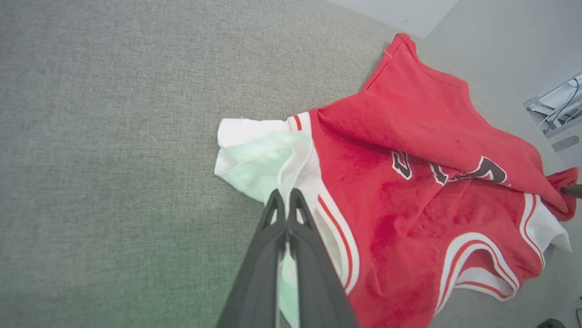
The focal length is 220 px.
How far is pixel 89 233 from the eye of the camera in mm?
110

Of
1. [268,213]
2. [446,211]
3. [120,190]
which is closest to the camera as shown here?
[268,213]

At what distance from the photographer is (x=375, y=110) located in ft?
0.538

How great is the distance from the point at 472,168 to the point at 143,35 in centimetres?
30.2

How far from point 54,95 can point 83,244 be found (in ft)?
0.310

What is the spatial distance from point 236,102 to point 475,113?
0.963ft

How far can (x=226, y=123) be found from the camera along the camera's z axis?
0.499ft

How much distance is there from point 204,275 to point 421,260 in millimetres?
139

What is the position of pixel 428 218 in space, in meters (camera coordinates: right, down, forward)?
(0.115, 0.052, 0.183)

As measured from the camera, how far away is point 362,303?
0.129 metres

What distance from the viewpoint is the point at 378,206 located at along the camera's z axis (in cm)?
17.0

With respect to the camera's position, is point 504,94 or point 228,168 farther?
point 504,94

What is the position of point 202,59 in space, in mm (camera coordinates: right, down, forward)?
(-71, -79, 179)

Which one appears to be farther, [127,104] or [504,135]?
[504,135]

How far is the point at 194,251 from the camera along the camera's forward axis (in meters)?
0.123

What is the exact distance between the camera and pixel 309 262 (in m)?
0.064

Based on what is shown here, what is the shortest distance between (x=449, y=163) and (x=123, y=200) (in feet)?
0.789

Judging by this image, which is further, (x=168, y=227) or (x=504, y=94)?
(x=504, y=94)

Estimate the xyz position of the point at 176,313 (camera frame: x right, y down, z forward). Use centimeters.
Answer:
(-5.9, 8.1, 11.1)

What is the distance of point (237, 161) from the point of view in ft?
0.450

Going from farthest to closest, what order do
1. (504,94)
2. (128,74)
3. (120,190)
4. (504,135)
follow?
(504,94)
(504,135)
(128,74)
(120,190)

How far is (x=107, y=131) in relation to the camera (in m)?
0.131

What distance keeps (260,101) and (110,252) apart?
0.133 metres
